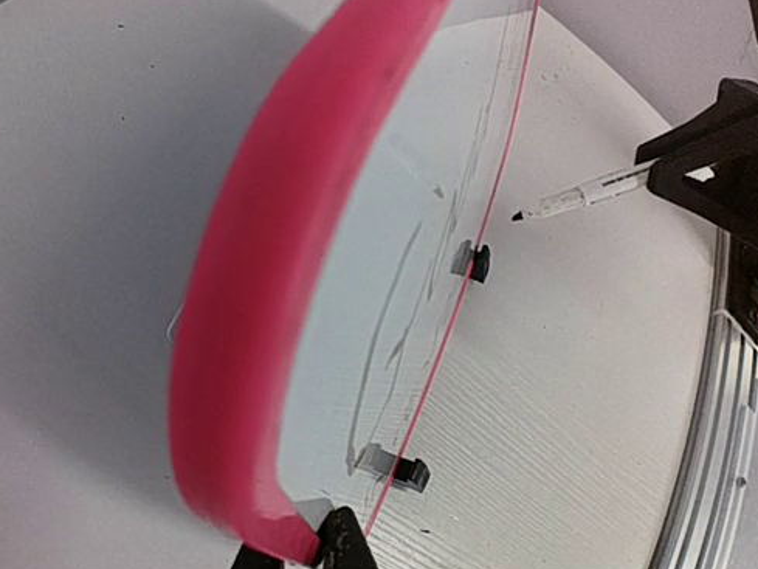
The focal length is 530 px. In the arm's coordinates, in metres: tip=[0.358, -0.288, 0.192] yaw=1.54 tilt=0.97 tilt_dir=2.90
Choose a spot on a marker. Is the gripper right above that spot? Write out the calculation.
Marker: at (627, 180)
Spot straight below the gripper: (311, 524)
Error right in the picture ≈ 0.152 m
Error up in the picture ≈ 0.128 m
Picture right, in the arm's axes = (cos(yaw), sin(yaw)) = (cos(1.54), sin(1.54)) = (0.031, 1.000)
Picture up, in the arm's axes = (-sin(yaw), cos(yaw)) = (-1.000, 0.031)
Move = error right · picture right + error up · picture up = 0.152 · (0.031, 1.000) + 0.128 · (-1.000, 0.031) = (-0.123, 0.156) m
Goal = tip + move = (0.358, -0.288) + (-0.123, 0.156) = (0.235, -0.132) m
Length of the move = √((-0.123)² + 0.156²) = 0.199 m
Lined up (within 0.02 m)? 0.199 ≥ 0.02, so no
